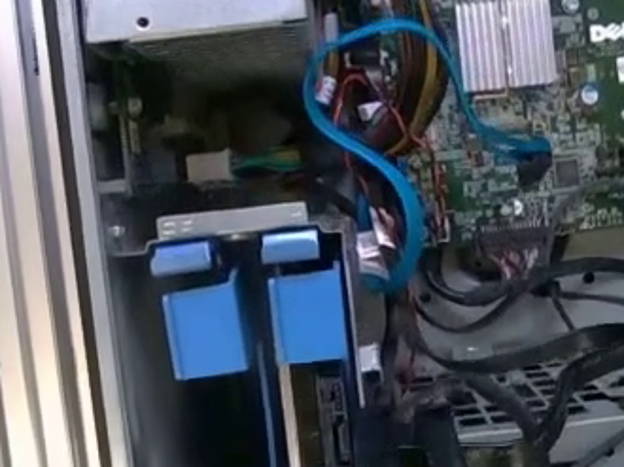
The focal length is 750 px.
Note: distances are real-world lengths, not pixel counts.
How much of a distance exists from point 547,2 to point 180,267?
0.223 meters

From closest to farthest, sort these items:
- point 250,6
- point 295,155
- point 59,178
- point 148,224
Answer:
point 250,6, point 148,224, point 295,155, point 59,178

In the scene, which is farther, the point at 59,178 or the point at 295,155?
the point at 59,178

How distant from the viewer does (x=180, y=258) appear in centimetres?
21.8

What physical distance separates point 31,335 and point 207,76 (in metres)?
0.180

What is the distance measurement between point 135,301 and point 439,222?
0.177 meters

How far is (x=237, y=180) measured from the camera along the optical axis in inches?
11.39

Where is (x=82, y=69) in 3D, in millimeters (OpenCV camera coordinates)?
(-64, -46, 210)

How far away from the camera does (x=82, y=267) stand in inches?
8.25

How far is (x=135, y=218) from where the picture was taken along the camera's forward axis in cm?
23.3

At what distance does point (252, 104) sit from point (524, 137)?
0.426 ft

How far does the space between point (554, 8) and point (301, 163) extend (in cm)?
15.1

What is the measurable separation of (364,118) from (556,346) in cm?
15.2

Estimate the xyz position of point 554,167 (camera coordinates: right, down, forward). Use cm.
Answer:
(11.6, -3.2, 35.3)

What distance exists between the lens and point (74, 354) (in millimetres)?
383

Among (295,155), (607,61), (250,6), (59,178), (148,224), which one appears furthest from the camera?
(59,178)

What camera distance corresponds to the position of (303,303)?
221mm

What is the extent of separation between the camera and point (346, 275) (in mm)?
224

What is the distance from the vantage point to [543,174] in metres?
0.352

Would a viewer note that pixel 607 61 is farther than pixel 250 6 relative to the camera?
Yes

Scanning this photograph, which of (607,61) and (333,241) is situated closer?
(333,241)

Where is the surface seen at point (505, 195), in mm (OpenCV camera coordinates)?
(93, -18, 355)

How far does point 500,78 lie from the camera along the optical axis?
34.5 cm
